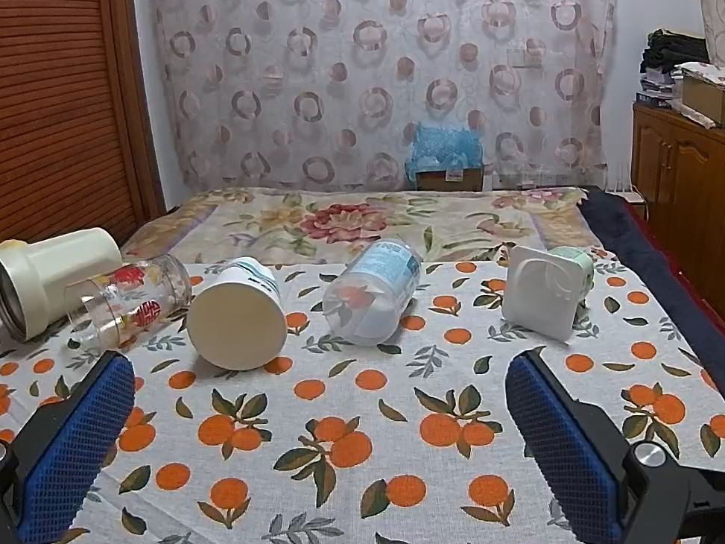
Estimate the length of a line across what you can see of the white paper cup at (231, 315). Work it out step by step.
Real size ≈ 6.9 cm
Edge pixels: (187, 324), (282, 306)
Size in pixels = √((282 - 187)² + (324 - 306)²) = 97 px
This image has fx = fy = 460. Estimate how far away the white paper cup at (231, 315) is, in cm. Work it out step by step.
Distance = focal length × real size / size in pixels = 460 × 6.9 / 97 = 32.7 cm
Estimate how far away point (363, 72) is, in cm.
209.1
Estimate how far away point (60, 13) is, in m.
1.040
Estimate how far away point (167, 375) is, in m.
0.323
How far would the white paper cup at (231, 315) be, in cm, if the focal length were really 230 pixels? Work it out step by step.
Distance = focal length × real size / size in pixels = 230 × 6.9 / 97 = 16.4 cm
